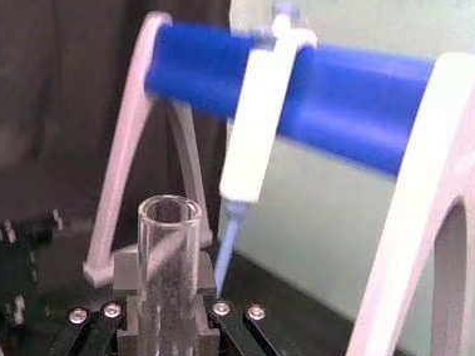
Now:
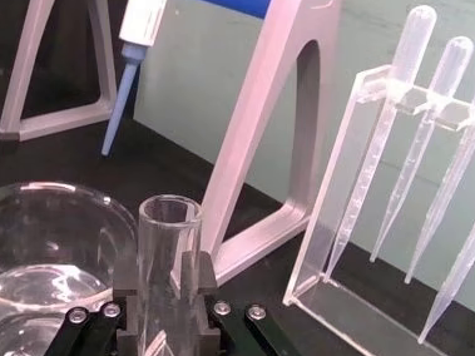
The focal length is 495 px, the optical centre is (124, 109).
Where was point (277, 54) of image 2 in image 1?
[420, 225]
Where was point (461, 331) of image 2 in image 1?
out of view
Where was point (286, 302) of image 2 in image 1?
out of view
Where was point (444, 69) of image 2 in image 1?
out of view
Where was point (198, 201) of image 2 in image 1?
out of view
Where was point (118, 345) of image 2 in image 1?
on the gripper
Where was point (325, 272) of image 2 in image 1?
out of view
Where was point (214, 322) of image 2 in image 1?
on the gripper
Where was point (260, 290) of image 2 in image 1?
out of view
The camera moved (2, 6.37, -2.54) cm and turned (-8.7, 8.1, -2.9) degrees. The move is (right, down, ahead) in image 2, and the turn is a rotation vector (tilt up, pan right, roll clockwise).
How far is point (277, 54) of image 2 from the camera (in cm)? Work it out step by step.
In image 1: (420, 225)
Lens distortion: small
Without the rotation = (420, 225) rotated by (8.7, -8.1, 2.9) degrees = (322, 154)
Disparity in y = 154 − 54 = 100 px
Pixels from centre = 154 − 109 = 45 px
Depth = (focal length × move down − pixels from centre × move ahead) / disparity = (495 × 6.37 − 45 × (-2.54)) / 100 = (3153.15 − (-114.3)) / 100 = 3267.45 / 100 = 32.7 cm
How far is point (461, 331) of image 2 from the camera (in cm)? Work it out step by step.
In image 1: out of view, so can't triangulate
Depth by eye ≈ 36.6 cm
